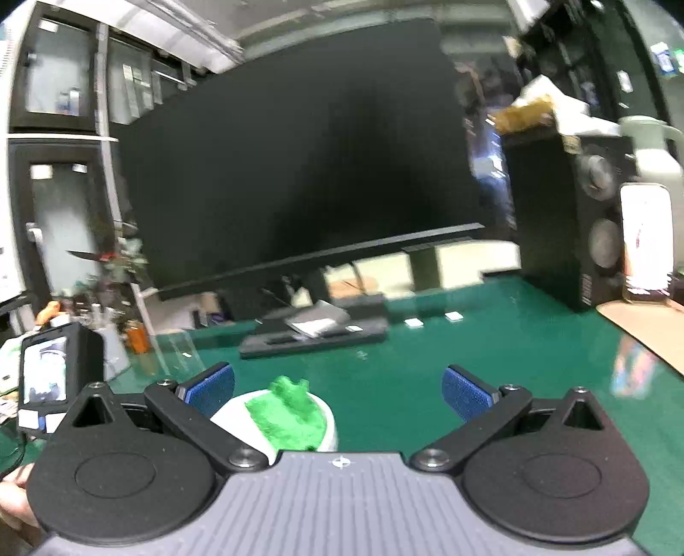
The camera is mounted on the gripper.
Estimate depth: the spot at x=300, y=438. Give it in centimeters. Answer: 20.3 centimeters
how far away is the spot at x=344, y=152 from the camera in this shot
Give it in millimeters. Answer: 389 millimeters
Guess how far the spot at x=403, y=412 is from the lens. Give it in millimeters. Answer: 268 millimeters
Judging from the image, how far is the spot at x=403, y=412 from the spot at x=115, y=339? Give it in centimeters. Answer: 53.3 centimeters
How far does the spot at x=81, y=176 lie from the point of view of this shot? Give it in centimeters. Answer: 103.1 centimeters
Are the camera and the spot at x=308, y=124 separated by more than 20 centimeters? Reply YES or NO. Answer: YES
